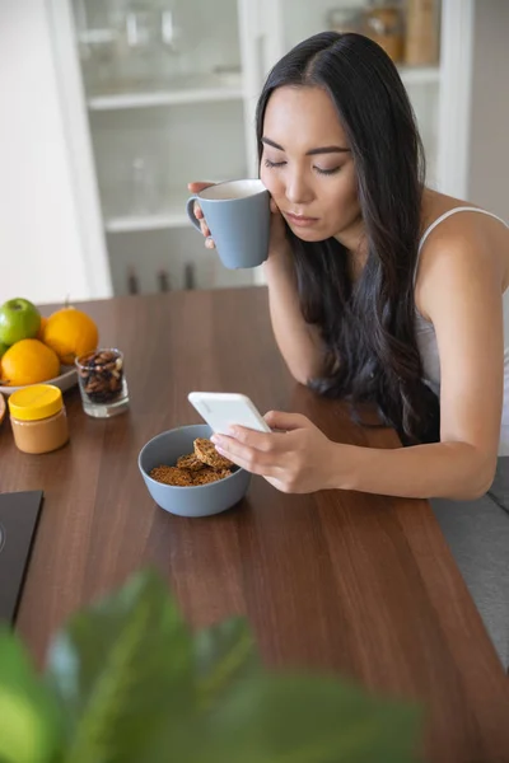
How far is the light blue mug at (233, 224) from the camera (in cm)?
115.8
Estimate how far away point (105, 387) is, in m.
1.167
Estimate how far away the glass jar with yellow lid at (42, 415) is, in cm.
108.8
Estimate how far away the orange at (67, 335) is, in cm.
125.1
